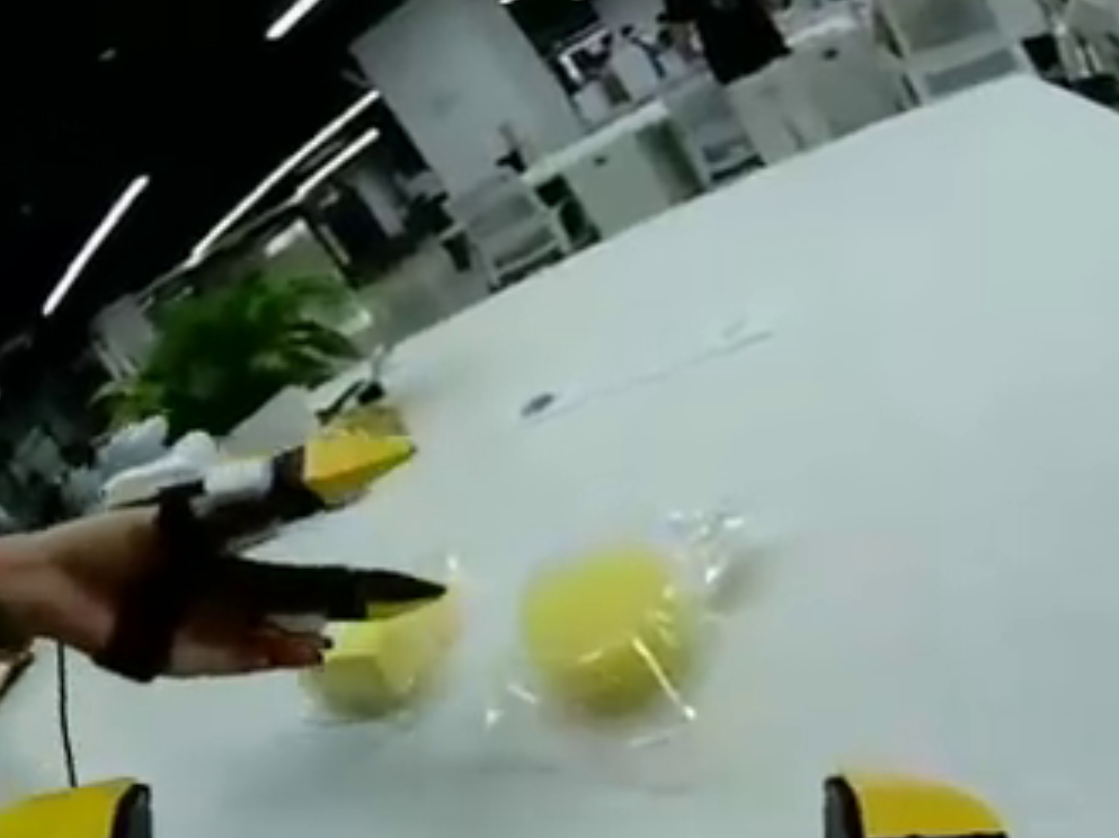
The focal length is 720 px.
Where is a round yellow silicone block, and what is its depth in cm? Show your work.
Location: (610, 623)
Edge pixels: (536, 666), (687, 598)
Size in the image = √((687 - 536)² + (666 - 598)²) = 166 px
Real size ≈ 8.1 cm
Depth = focal length · real size / size in the image = 720 · 8.1 / 166 = 35.1 cm
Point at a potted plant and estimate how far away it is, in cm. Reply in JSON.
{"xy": [251, 339], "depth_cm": 93.1}
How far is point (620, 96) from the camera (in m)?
5.169
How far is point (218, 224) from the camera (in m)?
5.328
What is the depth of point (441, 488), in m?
0.700
